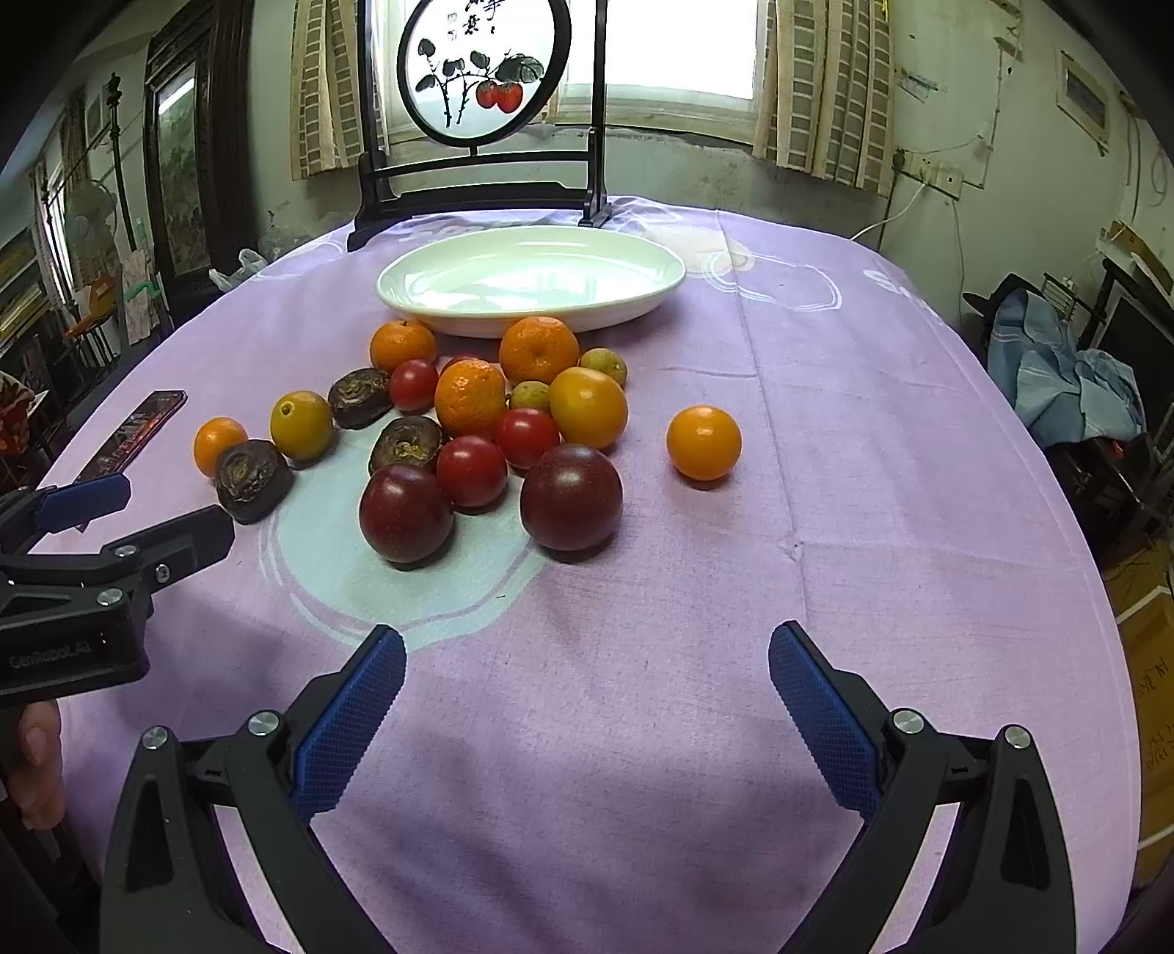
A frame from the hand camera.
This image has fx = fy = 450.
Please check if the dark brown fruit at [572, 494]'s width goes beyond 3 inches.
No.
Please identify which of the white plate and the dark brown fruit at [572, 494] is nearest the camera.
dark brown fruit
